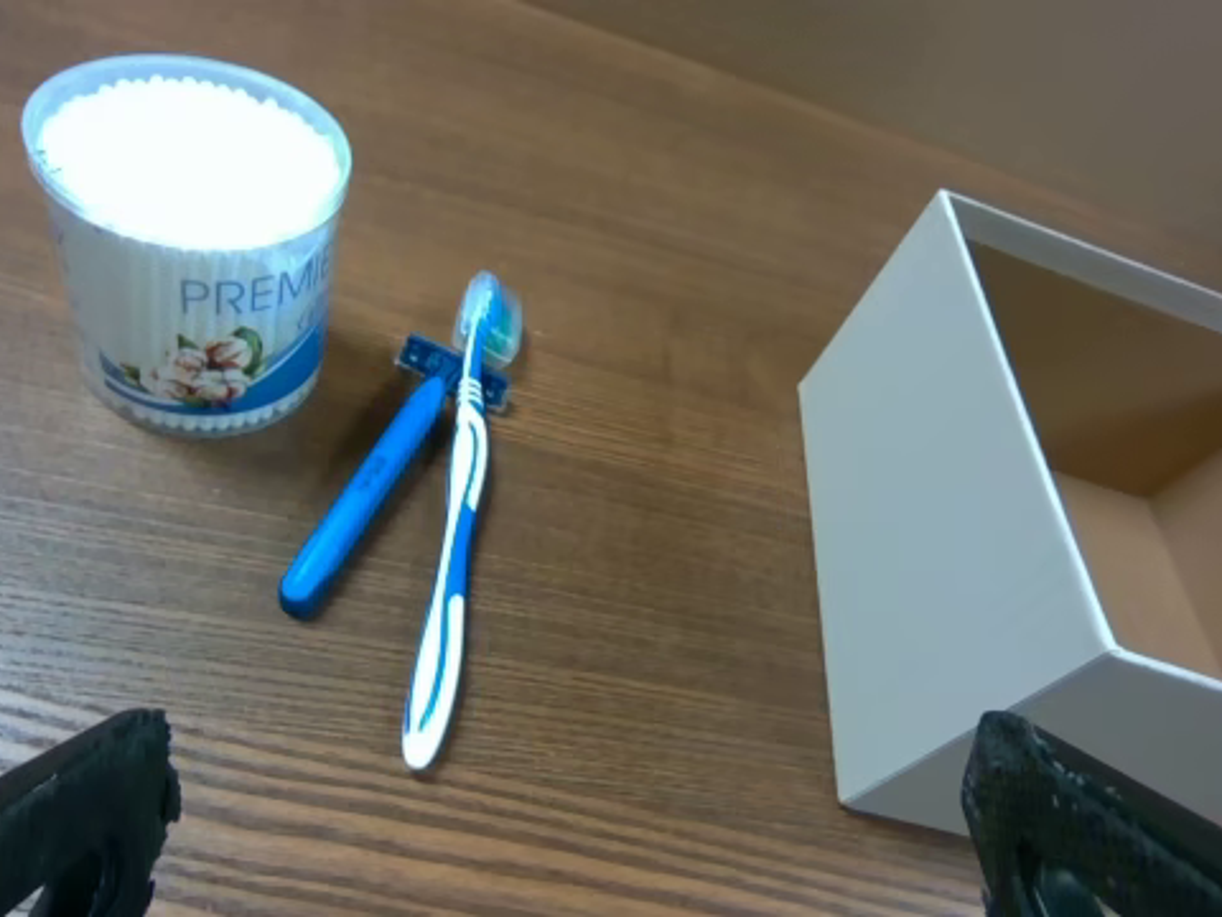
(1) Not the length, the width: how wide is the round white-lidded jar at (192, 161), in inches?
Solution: 2.9in
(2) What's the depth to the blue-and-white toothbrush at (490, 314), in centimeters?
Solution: Around 30.6cm.
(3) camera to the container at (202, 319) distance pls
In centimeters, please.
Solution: Somewhere near 22.1cm.
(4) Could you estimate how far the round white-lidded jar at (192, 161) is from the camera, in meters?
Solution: It's about 0.220m away.
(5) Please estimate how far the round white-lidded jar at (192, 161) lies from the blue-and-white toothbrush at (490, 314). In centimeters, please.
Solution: Somewhere around 11.5cm.
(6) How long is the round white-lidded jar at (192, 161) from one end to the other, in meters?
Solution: About 0.109m.
